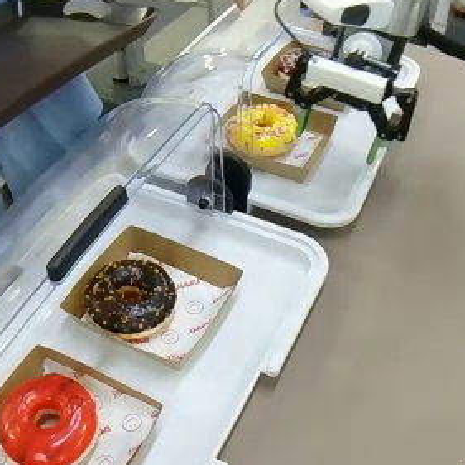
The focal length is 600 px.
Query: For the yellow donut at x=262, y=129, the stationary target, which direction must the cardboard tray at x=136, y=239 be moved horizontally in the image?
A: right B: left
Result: A
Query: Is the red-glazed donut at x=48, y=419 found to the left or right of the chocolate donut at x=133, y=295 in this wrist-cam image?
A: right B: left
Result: B
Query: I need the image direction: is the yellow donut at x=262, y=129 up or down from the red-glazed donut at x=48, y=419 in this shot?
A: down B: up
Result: B
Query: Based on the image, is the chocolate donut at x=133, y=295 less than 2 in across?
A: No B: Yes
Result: A
